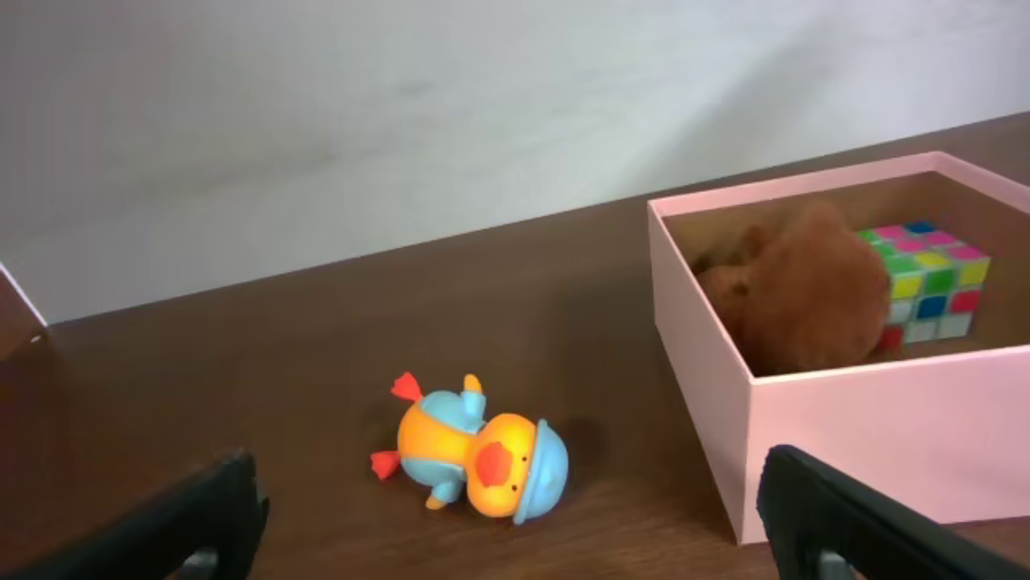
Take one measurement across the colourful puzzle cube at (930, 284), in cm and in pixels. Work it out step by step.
Physical size ≈ 7.5 cm
Opposite edges: (920, 222), (939, 337)
Apparent size = √((939 − 920)² + (337 − 222)²) = 117 px
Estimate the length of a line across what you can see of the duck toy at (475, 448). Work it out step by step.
Physical size ≈ 9.8 cm
Opposite edges: (399, 426), (567, 476)
Apparent size = √((567 − 399)² + (476 − 426)²) = 175 px
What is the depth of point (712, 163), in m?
0.611
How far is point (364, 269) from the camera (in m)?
0.585
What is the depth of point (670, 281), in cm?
31.6
